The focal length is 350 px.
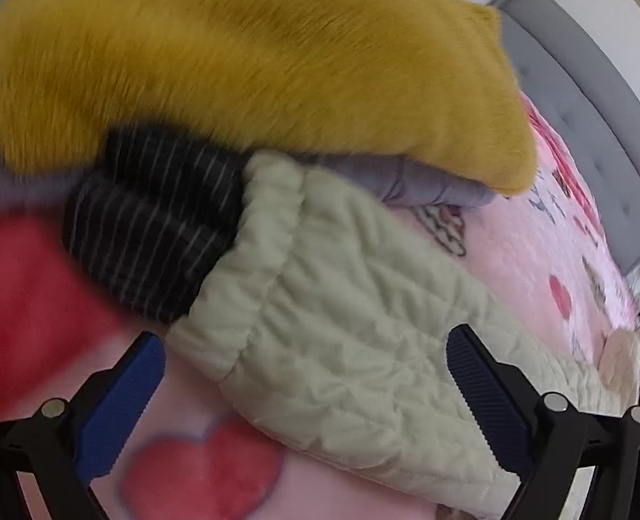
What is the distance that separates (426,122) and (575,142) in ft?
5.322

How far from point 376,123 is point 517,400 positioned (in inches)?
6.34

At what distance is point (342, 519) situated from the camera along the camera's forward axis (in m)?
0.168

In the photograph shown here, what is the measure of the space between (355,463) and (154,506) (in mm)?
103

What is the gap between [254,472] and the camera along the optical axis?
0.523 feet

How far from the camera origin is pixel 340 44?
0.154 meters

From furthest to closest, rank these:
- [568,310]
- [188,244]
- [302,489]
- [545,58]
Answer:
[545,58]
[568,310]
[302,489]
[188,244]

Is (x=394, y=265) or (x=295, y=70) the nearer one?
(x=295, y=70)

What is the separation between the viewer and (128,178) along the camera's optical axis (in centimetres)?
13.5

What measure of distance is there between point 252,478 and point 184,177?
15.5 centimetres

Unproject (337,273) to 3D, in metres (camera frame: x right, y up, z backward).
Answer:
(0.008, -0.007, -0.168)

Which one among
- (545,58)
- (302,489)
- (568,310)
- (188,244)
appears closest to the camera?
(188,244)

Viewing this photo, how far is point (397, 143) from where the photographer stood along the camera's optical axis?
0.209 metres

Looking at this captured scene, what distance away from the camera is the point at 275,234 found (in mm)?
152

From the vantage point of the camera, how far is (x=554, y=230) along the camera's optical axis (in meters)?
0.710

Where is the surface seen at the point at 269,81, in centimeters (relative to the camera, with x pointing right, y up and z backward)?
(-2.3, 8.3, -14.6)

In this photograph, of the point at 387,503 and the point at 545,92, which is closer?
the point at 387,503

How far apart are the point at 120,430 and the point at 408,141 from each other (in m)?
0.214

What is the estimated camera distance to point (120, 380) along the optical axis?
0.259ft

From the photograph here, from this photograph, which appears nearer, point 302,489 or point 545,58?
point 302,489

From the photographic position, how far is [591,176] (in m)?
1.277

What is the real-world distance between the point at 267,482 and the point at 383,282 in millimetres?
127

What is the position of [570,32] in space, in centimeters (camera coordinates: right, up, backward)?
(121.7, 104.7, -106.6)
